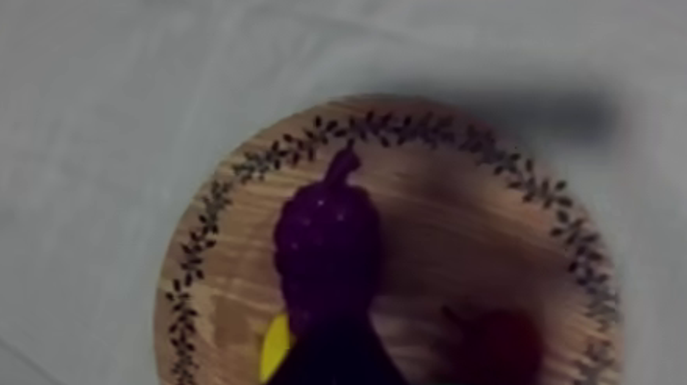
Estimate the distance that separates the board at pixel (550, 212) and the grapes at pixel (327, 243).
Answer: 13.4 cm.
How far does point (487, 254) lie from the point of view of this shot?
Answer: 35.9 cm.
I'd like the distance from the camera to the grapes at pixel (327, 243).
Answer: 36.3 cm.
What is the Euclidean distance between point (487, 254) and point (7, 365)?
Answer: 42.3 cm.
What's the straight distance from point (626, 116) over to point (144, 307)?
Answer: 36.2 cm.
Point (363, 212) or point (7, 365): which one is nearer the camera?
Answer: Point (363, 212).
